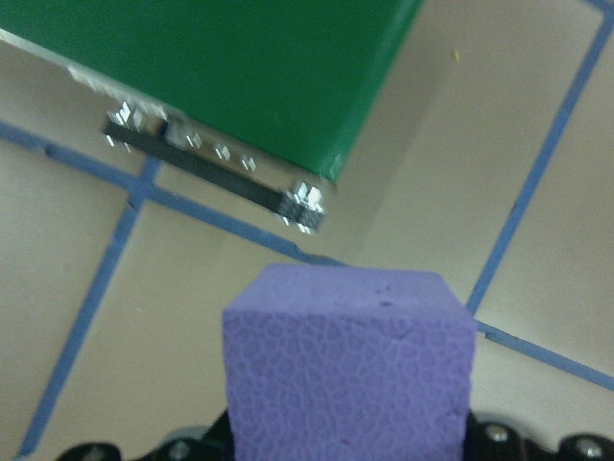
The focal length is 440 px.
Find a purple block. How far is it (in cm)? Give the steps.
Location: (350, 370)
Opposite edges: (224, 362), (472, 362)
Size in the image = 472 - 224 = 248 px
Physical size ≈ 5.8 cm
Depth = focal length × physical size / size in the image = 440 × 5.8 / 248 = 10.3 cm
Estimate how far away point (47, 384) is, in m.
0.290
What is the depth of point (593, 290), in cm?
32.1
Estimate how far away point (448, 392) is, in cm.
10.4
